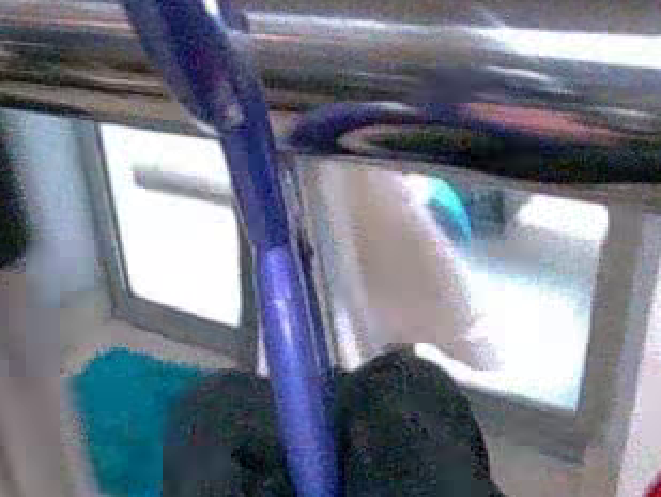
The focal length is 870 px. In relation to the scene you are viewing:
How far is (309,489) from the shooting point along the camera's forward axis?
0.231 feet

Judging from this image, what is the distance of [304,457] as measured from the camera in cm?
7.2

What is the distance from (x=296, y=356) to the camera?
0.076 m

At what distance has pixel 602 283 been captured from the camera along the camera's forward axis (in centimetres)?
106.5

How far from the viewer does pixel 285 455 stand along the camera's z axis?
0.241ft

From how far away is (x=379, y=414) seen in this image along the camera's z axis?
3.04 inches

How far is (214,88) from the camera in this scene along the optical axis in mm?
70

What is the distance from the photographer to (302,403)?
7.4 cm

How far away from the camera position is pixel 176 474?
0.075m
